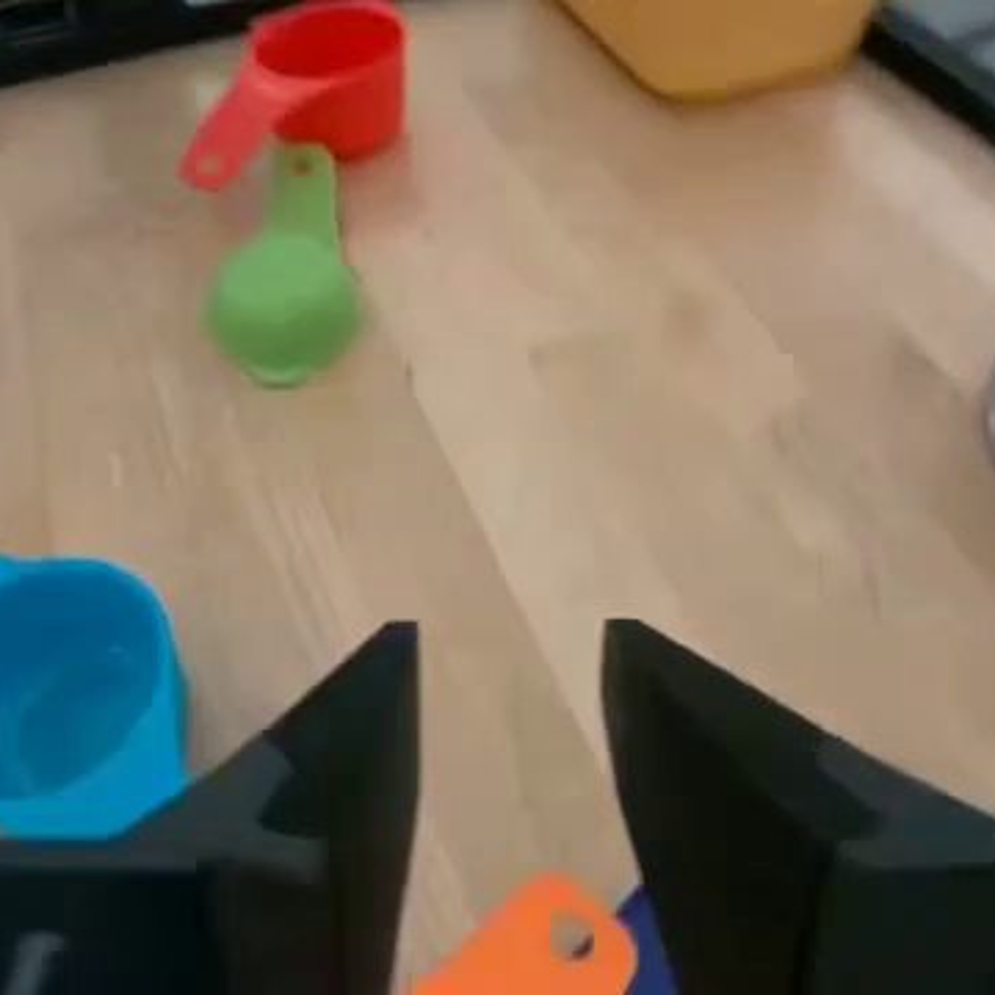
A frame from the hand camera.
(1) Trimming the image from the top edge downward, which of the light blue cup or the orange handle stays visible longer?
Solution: The orange handle.
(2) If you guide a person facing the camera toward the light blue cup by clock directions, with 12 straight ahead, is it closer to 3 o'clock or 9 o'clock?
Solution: 3 o'clock.
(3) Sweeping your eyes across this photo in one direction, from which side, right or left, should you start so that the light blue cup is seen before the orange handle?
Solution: Left.
